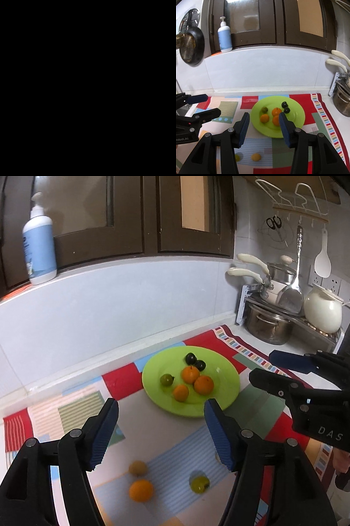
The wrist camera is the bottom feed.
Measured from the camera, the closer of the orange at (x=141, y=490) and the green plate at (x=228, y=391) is the orange.
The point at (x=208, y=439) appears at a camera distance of 0.251 m.
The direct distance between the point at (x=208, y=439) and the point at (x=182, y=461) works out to 0.060 m.
